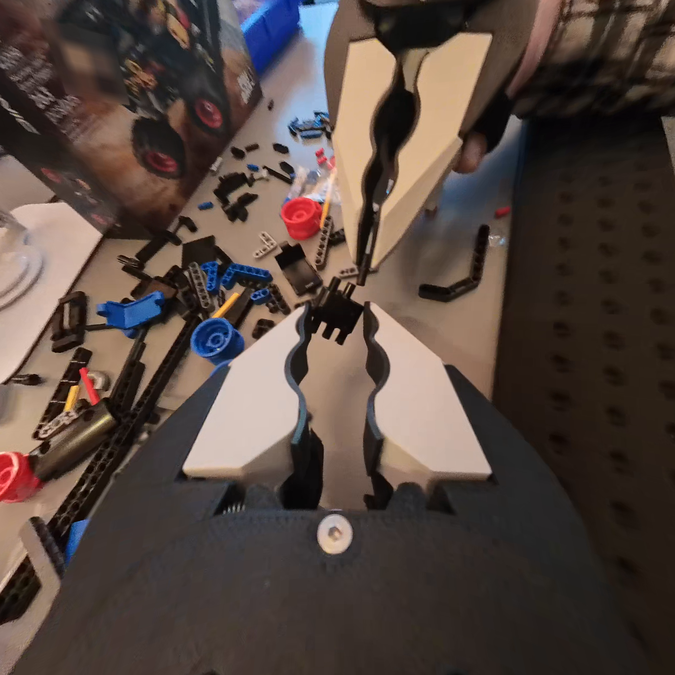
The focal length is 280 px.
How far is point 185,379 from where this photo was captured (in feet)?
0.69

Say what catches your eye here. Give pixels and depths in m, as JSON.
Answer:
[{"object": "grey table", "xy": [398, 303], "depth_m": 0.210}, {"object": "black connector", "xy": [337, 310], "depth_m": 0.144}]

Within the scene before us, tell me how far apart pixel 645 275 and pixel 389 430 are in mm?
205

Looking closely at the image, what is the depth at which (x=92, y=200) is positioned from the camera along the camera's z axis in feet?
0.82

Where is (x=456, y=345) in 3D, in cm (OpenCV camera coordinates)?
(8.0, 0.6, 18.9)

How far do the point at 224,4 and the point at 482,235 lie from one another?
0.36 m

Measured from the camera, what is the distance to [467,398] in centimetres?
8.1

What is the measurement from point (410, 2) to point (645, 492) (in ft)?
0.78

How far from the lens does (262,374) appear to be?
0.09 m

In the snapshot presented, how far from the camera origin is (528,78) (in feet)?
0.56

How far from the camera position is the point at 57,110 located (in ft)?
0.64

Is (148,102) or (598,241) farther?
(148,102)

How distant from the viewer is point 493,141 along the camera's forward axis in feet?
0.49

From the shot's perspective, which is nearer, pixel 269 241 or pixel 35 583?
pixel 35 583

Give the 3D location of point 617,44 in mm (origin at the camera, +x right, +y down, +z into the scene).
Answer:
(168, -176, 170)

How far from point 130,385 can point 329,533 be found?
21.7 cm

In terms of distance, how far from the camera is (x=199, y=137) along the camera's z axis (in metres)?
0.30

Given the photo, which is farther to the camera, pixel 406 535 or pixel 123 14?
pixel 123 14
